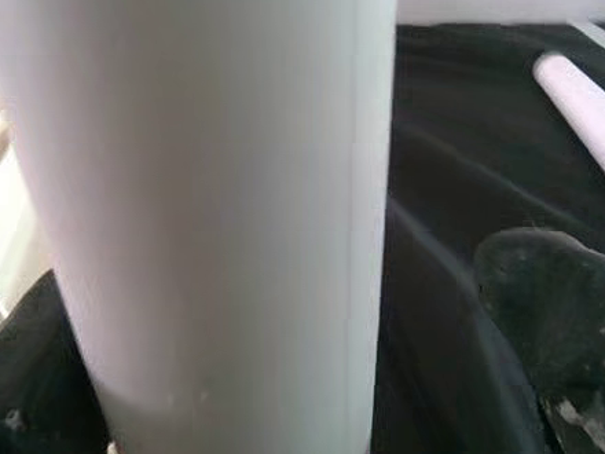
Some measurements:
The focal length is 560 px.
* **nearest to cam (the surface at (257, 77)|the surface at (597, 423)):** surface at (257, 77)
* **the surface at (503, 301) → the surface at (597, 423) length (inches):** 0.8
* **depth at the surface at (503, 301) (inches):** 3.3
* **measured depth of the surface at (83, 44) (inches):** 1.8
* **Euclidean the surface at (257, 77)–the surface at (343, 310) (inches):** 1.0
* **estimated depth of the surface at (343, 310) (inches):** 2.3
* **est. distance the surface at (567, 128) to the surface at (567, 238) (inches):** 9.7
